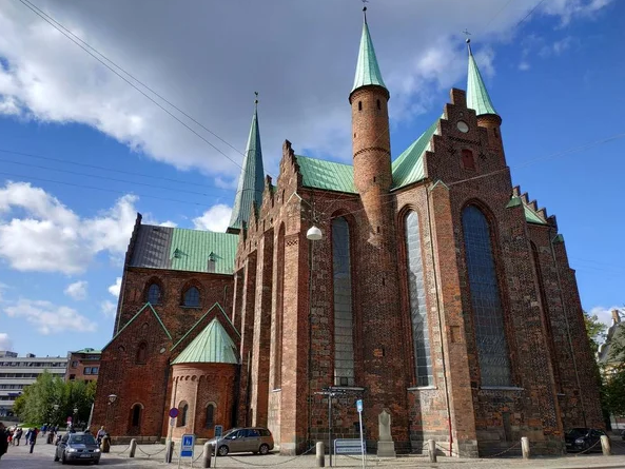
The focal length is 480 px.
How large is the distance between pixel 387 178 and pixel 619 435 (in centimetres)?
3814

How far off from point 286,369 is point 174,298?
20817mm

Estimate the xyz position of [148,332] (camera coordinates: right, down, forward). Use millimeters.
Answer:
(-12956, 7724, 37433)

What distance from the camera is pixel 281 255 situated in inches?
1192

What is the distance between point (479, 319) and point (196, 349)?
19.3 m

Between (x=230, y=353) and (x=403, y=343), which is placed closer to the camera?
(x=403, y=343)

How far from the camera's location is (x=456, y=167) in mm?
28770

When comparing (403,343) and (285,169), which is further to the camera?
(285,169)

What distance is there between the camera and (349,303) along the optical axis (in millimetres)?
27726

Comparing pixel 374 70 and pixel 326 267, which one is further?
pixel 374 70

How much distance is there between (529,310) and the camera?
27081 millimetres

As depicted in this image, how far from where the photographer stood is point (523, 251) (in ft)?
92.4

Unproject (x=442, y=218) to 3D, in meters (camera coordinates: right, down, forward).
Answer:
(7.18, -0.88, 26.30)

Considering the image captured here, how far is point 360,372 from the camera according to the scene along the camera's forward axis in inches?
1023

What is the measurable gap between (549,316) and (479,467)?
19.5 m

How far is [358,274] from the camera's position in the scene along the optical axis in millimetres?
28193

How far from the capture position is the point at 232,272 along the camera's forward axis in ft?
149

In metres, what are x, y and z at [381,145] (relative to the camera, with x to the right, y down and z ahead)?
(4.45, -5.75, 30.86)

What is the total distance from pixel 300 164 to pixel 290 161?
1.38 metres

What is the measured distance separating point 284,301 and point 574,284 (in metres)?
23.9

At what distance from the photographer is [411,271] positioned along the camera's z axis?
27446mm
